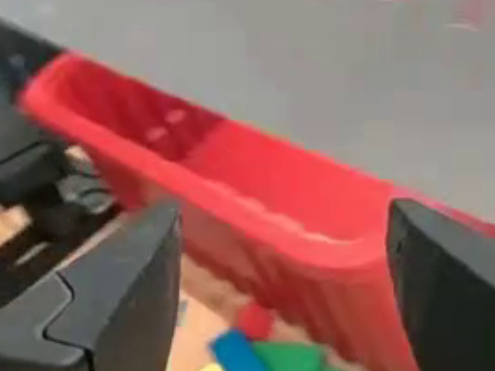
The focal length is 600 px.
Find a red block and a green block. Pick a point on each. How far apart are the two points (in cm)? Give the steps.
Red block: at (255, 318), depth ≈ 53.7 cm
Green block: at (292, 359), depth ≈ 49.3 cm
Difference across the image ≈ 3.6 cm
Depth difference = 53.7 - 49.3 = 4.4 cm
Distance = √(difference across the image² + depth difference²) = √(3.6² + 4.4²) = 5.7 cm
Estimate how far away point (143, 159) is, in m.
0.447
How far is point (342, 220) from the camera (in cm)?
60.5
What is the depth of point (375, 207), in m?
0.605
